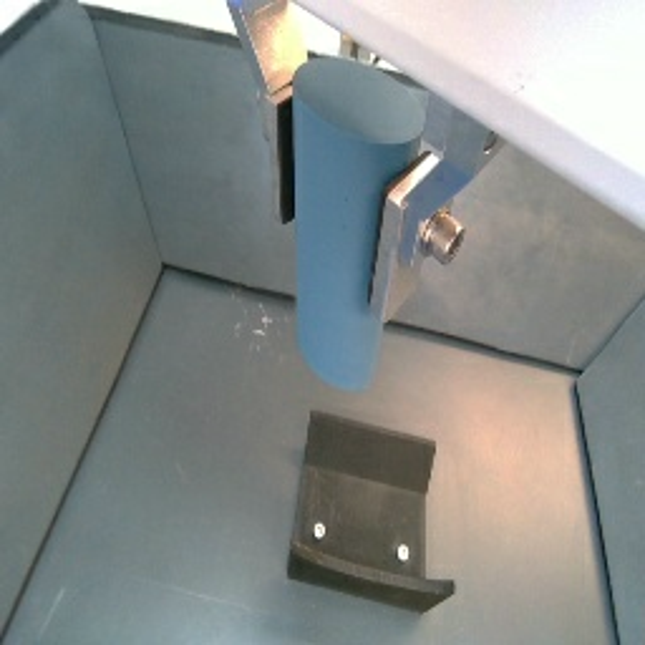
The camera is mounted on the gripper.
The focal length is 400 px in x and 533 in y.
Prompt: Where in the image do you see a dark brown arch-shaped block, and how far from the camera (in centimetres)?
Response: [366, 512], 36.4 cm

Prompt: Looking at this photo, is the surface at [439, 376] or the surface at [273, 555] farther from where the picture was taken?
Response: The surface at [439, 376].

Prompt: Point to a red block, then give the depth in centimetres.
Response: No red block in view, so I can't say.

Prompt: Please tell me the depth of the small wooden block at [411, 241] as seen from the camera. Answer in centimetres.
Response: There isn't a small wooden block in this view.

